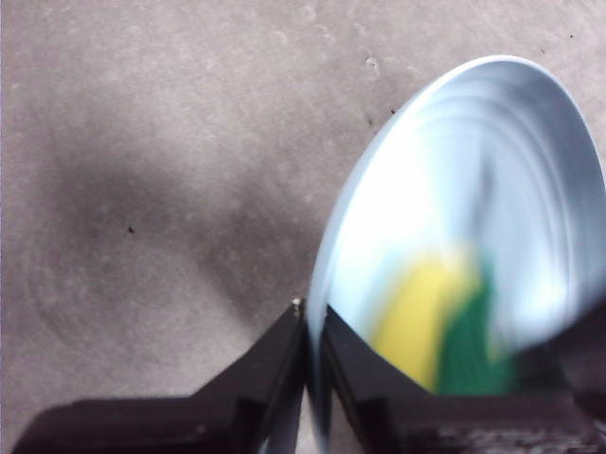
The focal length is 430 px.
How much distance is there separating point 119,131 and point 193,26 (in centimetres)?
10.5

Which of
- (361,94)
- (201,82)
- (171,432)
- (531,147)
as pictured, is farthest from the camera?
(361,94)

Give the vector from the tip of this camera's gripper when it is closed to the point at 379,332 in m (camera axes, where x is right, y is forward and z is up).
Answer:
(0.024, 0.033, -0.008)

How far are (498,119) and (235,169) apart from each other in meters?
0.172

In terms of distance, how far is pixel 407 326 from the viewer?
0.164 m

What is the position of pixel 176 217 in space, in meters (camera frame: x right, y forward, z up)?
(-0.085, 0.272, 0.007)

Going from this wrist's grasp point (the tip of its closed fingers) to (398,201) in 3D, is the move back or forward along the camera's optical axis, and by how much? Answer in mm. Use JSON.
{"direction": "forward", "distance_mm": 38}

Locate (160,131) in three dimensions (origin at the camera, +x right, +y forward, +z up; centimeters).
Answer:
(-10.0, 28.8, 6.4)

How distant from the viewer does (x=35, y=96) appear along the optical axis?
0.271 metres

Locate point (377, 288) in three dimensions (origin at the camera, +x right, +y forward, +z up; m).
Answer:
(0.024, 0.156, -0.022)

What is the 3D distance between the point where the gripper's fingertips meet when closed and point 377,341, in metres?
0.040

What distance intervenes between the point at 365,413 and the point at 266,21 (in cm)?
34.3

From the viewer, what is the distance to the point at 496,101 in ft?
0.589

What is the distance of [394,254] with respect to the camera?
16.2cm

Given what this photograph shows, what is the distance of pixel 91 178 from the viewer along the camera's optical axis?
265 mm

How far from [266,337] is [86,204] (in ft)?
0.664

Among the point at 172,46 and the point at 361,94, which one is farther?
the point at 361,94

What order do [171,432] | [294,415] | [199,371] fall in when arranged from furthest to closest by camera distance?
[199,371]
[294,415]
[171,432]

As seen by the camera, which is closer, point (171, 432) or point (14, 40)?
point (171, 432)

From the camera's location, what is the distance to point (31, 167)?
0.843 feet

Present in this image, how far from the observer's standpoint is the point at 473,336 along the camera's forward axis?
0.583 feet

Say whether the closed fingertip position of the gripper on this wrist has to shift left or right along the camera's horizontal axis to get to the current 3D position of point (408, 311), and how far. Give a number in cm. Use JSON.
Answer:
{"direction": "right", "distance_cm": 3.7}

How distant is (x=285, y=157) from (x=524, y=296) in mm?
180

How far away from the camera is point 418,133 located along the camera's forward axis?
0.162 m

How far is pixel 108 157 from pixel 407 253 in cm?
20.3

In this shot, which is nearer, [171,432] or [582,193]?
[171,432]

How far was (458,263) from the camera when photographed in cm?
18.1
